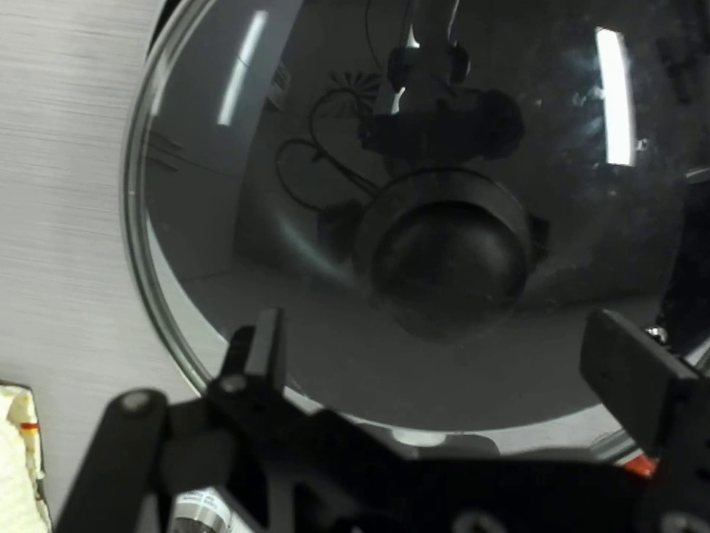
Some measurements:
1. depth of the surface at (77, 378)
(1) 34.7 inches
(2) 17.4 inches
(2) 17.4 inches
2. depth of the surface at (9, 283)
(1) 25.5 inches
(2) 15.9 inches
(2) 15.9 inches
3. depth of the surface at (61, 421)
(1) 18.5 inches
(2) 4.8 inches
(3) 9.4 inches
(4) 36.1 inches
(1) 18.5 inches
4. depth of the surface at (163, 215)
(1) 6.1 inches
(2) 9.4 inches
(2) 9.4 inches
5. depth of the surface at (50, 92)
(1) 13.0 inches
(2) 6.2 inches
(1) 13.0 inches
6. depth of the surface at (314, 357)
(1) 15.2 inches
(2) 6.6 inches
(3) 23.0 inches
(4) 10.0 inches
(4) 10.0 inches
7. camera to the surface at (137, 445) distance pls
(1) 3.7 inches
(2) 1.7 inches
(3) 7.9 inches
(1) 3.7 inches
